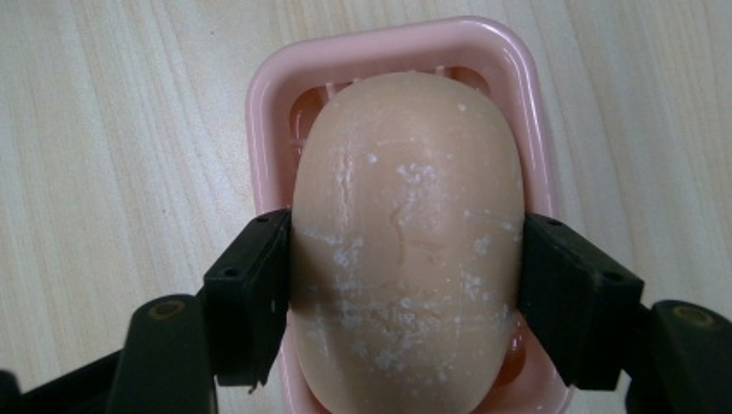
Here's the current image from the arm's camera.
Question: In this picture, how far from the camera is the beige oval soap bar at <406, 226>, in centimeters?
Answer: 7.1 cm.

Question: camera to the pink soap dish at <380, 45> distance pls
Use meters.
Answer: 0.108 m.

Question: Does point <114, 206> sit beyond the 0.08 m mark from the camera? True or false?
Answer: True.

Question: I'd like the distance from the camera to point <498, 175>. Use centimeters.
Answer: 7.8 cm.

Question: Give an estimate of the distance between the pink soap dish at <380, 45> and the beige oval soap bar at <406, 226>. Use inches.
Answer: 2.5 in.

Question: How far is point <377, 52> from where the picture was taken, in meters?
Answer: 0.109 m.

